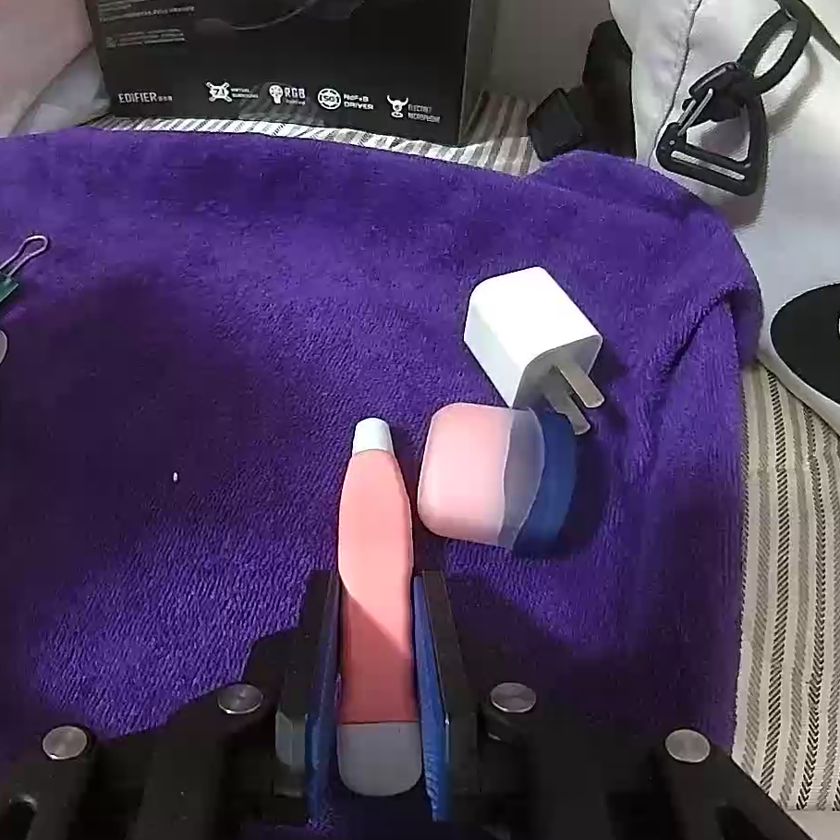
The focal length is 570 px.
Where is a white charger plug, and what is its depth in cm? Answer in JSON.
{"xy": [530, 334], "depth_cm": 13.6}
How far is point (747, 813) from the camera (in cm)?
4.9
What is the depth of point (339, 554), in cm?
12.5
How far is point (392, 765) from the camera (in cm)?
9.6
